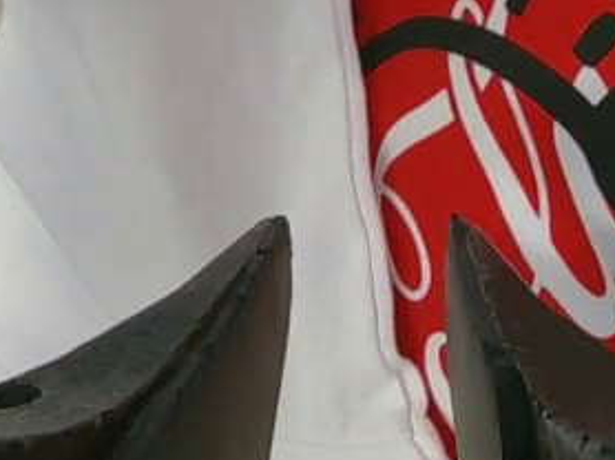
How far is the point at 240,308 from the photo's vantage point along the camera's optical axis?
4.34 inches

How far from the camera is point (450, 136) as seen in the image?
0.645ft

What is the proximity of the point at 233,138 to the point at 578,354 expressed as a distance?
0.150 meters

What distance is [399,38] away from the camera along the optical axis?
201 mm

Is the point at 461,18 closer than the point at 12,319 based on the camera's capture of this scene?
Yes

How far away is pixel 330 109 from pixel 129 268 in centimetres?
8.6

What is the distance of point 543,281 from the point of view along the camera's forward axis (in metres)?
0.188

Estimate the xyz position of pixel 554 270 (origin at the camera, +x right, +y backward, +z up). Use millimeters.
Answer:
(53, -186, -9)

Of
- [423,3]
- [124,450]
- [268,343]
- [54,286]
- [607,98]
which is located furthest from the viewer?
[54,286]

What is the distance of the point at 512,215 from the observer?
0.624 ft

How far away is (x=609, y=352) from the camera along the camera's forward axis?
89 mm

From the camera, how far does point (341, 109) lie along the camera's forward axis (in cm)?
20.8

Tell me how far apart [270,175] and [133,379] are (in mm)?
140

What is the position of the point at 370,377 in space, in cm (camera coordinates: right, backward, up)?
(1.6, -21.9, -3.6)

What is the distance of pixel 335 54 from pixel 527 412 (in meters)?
0.145

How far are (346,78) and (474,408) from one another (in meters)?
0.120

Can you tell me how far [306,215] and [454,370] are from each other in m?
0.091

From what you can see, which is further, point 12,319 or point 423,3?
point 12,319

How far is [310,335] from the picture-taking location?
9.02 inches

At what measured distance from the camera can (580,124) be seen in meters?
0.177

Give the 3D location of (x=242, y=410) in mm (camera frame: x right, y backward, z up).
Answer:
(-8, -114, -22)

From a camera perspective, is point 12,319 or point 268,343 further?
point 12,319

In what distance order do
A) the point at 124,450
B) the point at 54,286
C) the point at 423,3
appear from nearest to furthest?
the point at 124,450, the point at 423,3, the point at 54,286
